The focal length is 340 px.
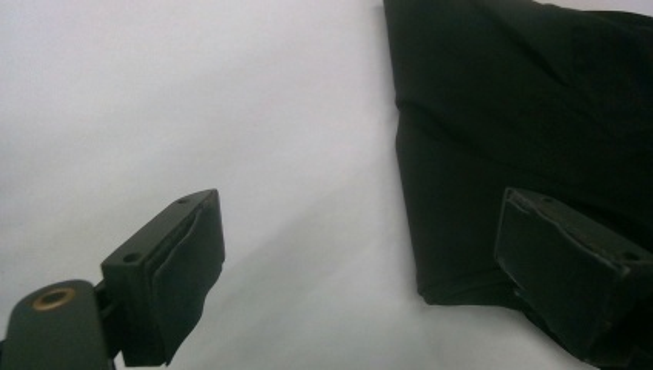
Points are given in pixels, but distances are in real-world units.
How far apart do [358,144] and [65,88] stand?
0.466ft

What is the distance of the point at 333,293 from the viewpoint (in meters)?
0.137

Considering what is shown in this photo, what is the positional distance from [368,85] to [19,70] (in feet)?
0.559

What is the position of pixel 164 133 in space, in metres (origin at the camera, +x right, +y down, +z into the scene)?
(-0.076, -0.024, 0.155)

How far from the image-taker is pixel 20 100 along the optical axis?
151mm

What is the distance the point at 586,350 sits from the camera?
0.213 ft

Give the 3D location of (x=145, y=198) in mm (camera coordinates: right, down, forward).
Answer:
(-77, 5, 142)

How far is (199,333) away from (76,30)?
165 mm

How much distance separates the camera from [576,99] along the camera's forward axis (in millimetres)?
189

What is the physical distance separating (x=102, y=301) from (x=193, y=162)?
0.315ft

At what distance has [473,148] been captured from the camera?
0.169m

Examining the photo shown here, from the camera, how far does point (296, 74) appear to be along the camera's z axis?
17.9 centimetres

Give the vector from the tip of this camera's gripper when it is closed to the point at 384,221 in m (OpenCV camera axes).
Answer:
(0.017, 0.009, 0.039)

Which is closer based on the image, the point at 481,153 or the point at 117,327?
the point at 117,327

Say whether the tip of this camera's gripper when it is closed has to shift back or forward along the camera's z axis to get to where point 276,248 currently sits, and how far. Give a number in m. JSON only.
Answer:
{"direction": "forward", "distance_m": 0.027}

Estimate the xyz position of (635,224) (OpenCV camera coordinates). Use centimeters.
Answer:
(14.9, 1.9, 16.1)

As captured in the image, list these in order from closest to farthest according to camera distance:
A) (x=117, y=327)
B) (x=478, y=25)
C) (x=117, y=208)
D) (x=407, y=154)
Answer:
(x=117, y=327)
(x=117, y=208)
(x=407, y=154)
(x=478, y=25)

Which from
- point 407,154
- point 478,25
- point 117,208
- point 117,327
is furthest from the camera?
point 478,25

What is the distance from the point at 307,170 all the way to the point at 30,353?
0.118 metres

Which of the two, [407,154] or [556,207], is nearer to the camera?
[556,207]

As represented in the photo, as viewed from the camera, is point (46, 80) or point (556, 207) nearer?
point (556, 207)

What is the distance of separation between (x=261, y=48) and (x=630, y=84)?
21.5cm

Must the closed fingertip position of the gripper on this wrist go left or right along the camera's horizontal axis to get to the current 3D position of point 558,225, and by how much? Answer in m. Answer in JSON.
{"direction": "right", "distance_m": 0.041}

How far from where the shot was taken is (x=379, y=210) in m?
0.154

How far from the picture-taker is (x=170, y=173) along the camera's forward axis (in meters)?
0.148

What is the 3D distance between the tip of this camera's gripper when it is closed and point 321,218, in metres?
0.038

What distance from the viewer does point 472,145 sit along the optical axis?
16.9cm
